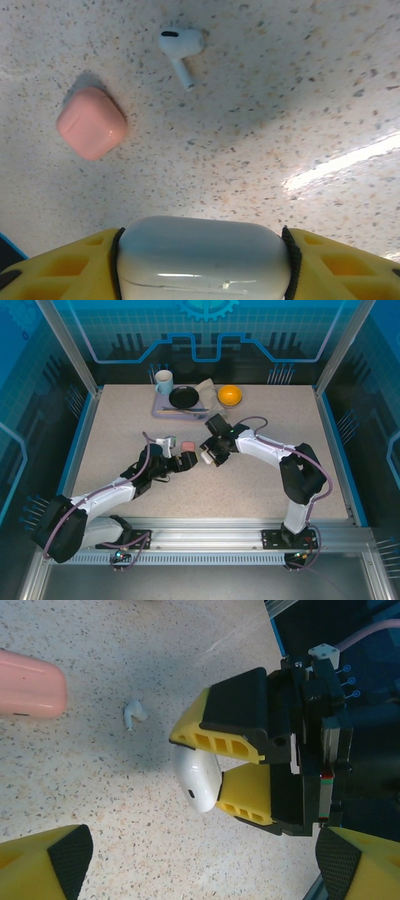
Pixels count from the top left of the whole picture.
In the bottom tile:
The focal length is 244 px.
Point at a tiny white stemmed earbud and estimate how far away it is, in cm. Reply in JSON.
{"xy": [134, 714], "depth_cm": 24.1}
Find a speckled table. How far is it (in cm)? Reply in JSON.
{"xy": [187, 644], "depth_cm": 36.0}
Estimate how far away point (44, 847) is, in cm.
7.2
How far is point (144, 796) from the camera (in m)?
0.232
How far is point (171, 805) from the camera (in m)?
0.251
